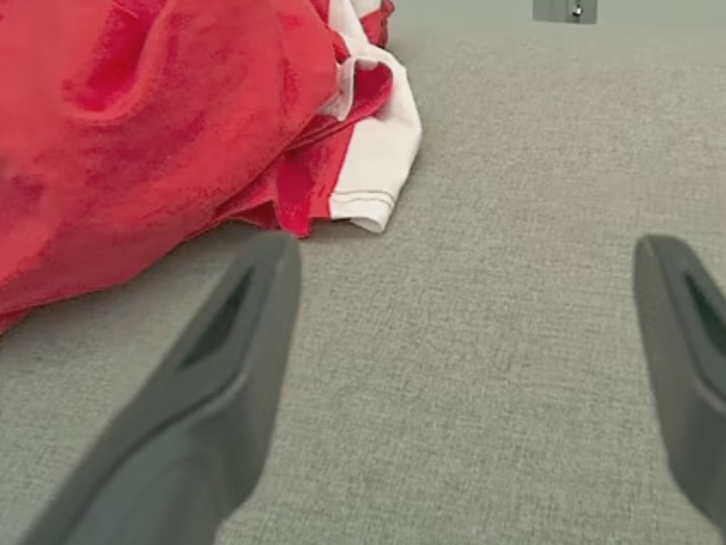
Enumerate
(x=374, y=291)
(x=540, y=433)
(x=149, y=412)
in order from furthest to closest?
(x=374, y=291) → (x=540, y=433) → (x=149, y=412)

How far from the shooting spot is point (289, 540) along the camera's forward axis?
0.233 metres

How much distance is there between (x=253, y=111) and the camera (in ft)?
0.992

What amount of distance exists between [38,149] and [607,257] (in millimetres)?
189

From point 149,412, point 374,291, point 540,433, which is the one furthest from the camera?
point 374,291

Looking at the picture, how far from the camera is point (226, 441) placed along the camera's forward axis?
0.081 meters

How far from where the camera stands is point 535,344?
26.1 cm

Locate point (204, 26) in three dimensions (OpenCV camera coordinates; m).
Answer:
(-0.055, -0.087, 0.295)

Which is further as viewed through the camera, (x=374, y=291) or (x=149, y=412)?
(x=374, y=291)

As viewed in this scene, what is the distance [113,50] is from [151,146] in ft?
0.122

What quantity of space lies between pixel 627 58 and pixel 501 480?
10.82 inches

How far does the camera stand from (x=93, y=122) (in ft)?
0.878

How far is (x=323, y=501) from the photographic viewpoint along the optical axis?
0.782ft

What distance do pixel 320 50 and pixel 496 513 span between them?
0.651ft

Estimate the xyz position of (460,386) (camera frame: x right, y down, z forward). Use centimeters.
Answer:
(3.0, 3.4, 25.5)

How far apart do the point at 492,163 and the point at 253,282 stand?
25.9cm

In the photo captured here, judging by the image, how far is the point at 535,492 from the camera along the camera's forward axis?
0.747 ft

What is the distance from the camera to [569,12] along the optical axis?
2.531 ft

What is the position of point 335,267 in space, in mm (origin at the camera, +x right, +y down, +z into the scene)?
(-9, -2, 304)

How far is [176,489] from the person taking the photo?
2.92 inches

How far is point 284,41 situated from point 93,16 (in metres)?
0.069
